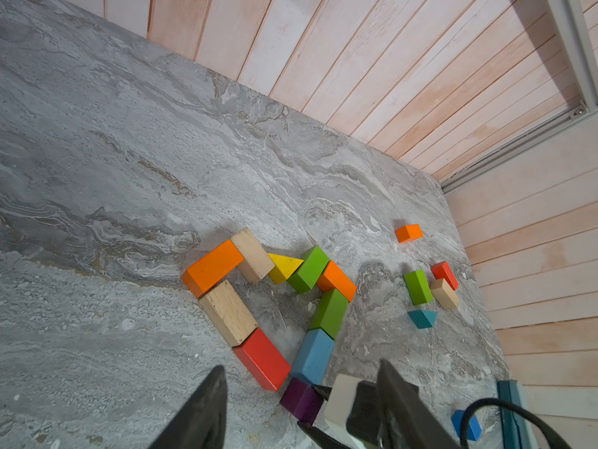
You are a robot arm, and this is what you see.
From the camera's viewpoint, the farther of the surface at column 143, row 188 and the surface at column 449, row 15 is the surface at column 449, row 15.
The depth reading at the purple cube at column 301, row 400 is 27 cm.
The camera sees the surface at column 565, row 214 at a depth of 63 cm.
